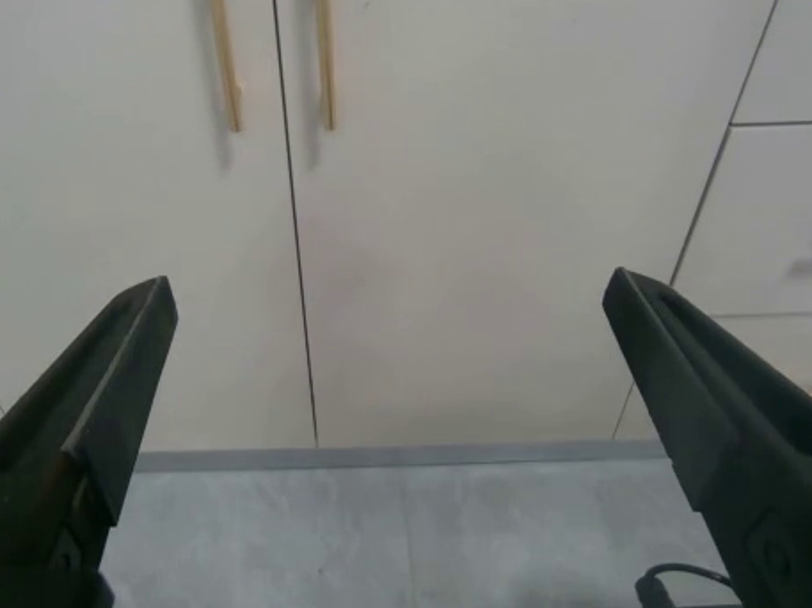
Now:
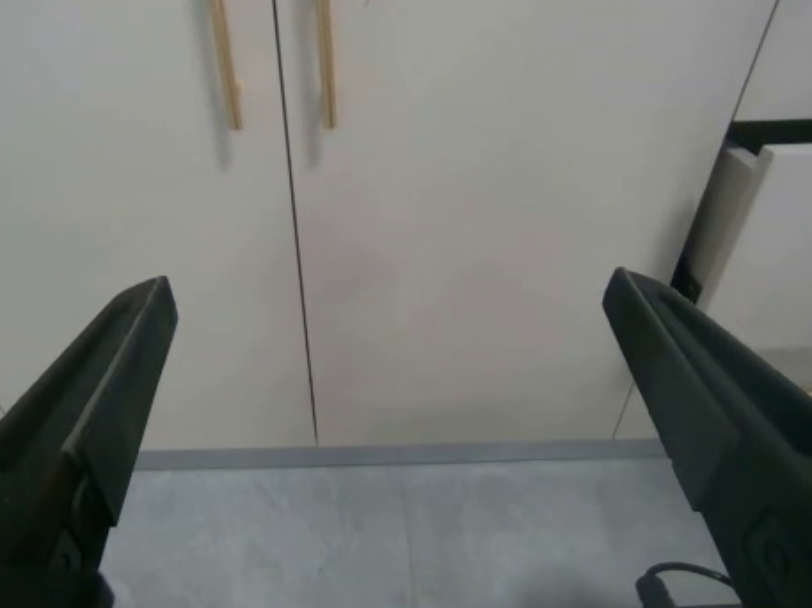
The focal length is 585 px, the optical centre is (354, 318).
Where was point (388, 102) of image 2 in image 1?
[388, 104]
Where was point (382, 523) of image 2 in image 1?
[382, 524]
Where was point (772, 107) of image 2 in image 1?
[770, 109]
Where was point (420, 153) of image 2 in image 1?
[420, 155]
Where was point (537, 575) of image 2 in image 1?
[537, 576]
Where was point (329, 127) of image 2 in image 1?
[329, 129]
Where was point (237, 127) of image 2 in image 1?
[237, 129]
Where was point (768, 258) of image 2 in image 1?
[767, 260]
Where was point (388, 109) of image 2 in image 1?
[388, 111]
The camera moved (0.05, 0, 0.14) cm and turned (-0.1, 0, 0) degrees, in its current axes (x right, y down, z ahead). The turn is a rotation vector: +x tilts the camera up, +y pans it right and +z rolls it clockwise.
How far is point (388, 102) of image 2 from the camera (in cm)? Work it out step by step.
In image 1: (388, 104)
Lens distortion: small
Corrected for the turn = (388, 104) rotated by (0.1, 0, 0) degrees = (388, 103)
Parallax in y = 103 − 102 = 1 px, too small to triangulate
Estimated depth ≈ 51.5 cm
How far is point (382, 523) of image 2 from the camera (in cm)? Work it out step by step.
In image 1: (382, 524)
Lens distortion: small
Corrected for the turn = (382, 524) rotated by (0.1, 0, 0) degrees = (382, 523)
Parallax in x = 382 − 382 = 0 px, too small to triangulate
Estimated depth ≈ 82.5 cm
